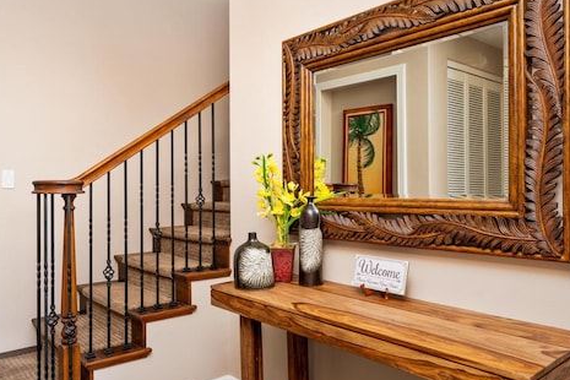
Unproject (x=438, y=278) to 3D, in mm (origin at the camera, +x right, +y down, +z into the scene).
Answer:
(541, 315, 1736)

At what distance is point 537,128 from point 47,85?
282 centimetres

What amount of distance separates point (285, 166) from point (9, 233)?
6.09 feet

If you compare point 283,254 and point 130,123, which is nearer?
point 283,254

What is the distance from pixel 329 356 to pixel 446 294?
69cm

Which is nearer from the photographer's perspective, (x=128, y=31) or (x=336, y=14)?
(x=336, y=14)

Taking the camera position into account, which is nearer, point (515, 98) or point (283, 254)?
point (515, 98)

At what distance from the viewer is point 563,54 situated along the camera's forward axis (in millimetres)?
1390

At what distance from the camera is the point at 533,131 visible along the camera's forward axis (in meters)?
1.45

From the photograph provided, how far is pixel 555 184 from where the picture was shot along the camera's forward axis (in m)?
1.42

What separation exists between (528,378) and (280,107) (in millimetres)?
1566

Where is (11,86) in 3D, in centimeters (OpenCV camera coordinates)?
(-169, -64, 288)

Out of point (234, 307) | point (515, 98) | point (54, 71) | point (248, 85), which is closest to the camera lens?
point (515, 98)

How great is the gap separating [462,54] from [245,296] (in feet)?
3.78

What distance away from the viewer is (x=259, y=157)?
226 centimetres

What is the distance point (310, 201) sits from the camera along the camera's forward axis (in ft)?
6.59

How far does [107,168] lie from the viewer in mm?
2376

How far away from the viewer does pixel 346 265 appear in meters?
2.05

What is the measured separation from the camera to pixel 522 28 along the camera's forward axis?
146cm

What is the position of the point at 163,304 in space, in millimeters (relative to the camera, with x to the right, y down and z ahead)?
(-667, 629, 2609)

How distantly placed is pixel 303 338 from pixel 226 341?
739 millimetres

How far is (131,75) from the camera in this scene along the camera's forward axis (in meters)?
3.41

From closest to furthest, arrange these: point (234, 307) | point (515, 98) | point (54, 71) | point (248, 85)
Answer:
point (515, 98)
point (234, 307)
point (248, 85)
point (54, 71)
